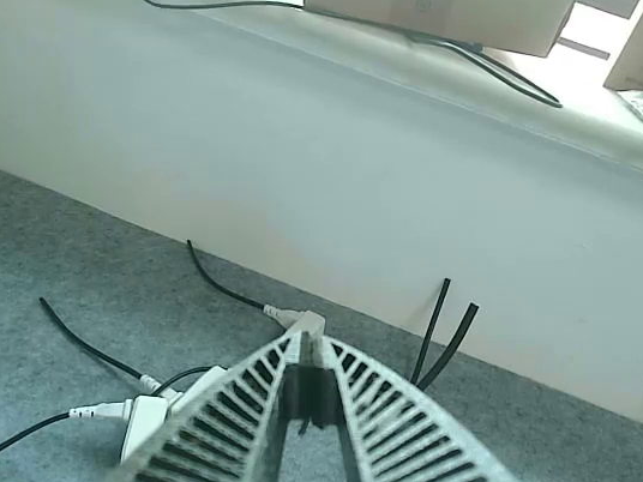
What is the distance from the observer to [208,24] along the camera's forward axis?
43.6cm

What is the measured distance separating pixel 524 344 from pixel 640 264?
12.9cm

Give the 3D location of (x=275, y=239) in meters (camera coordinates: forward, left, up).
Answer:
(0.532, 0.045, 0.002)

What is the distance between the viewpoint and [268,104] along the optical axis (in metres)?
0.456

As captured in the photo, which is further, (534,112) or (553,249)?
(553,249)

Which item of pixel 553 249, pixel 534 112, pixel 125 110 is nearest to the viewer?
pixel 534 112

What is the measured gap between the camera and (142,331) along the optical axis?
1.555ft

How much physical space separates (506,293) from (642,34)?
228 millimetres

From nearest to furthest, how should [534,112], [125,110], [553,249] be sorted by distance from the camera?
1. [534,112]
2. [553,249]
3. [125,110]

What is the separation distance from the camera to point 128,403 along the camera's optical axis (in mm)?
376

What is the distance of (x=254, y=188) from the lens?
0.508 m

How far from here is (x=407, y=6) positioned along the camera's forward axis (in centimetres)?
37.5

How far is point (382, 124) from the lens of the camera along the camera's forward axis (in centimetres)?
42.9

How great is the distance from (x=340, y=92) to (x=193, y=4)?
0.405 ft

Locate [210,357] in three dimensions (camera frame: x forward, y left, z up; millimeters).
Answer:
(465, 93, -99)

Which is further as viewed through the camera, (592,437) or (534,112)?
(592,437)

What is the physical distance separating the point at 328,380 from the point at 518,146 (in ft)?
1.098

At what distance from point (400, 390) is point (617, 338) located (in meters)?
0.432

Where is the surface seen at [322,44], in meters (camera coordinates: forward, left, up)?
(0.388, -0.001, 0.140)

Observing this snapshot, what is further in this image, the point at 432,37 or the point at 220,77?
the point at 220,77

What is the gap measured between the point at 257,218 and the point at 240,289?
7.2 centimetres

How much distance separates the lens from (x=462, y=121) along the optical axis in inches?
15.91

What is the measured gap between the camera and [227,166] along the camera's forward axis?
1.658 feet
